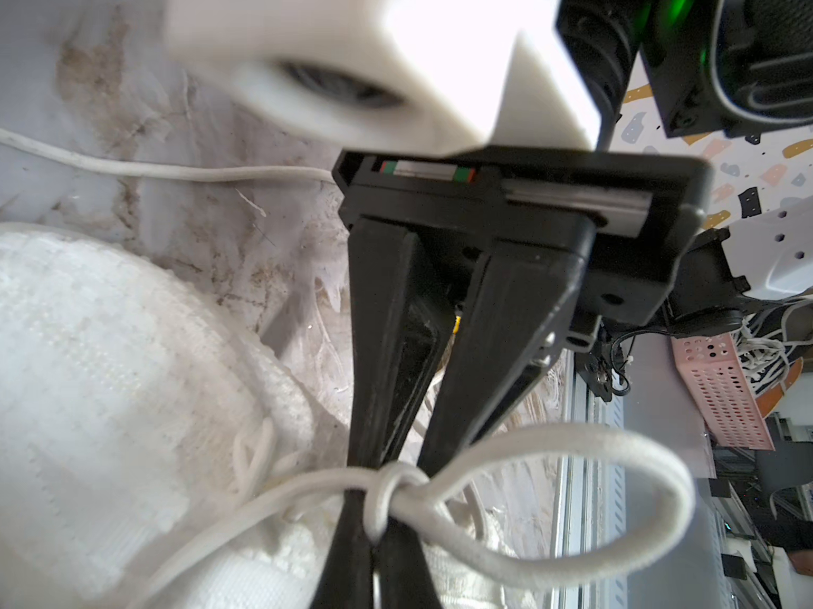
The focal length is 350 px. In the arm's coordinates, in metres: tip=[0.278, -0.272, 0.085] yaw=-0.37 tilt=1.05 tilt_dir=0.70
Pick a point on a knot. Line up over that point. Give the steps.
Knot: at (388, 480)
Spot straight below the gripper: (375, 506)
Gap right in the picture ~ -0.009 m (measured parallel to the ground, though from here the point appears right of the landing spot)
Gap up in the picture ~ 0.006 m
Picture right, in the arm's axes = (cos(yaw), sin(yaw)) = (cos(-0.37), sin(-0.37)) = (0.932, -0.362)
Picture up, in the arm's axes = (-sin(yaw), cos(yaw)) = (0.362, 0.932)
Move = gap right * picture right + gap up * picture up = -0.009 * (0.932, -0.362) + 0.006 * (0.362, 0.932) = (-0.006, 0.009) m
Goal = tip + move = (0.278, -0.272) + (-0.006, 0.009) = (0.272, -0.263) m
Distance to move = sqrt((-0.006)**2 + 0.009**2) = 0.011 m
Lined up before moving (within 0.02 m)? 0.011 < 0.02, so yes
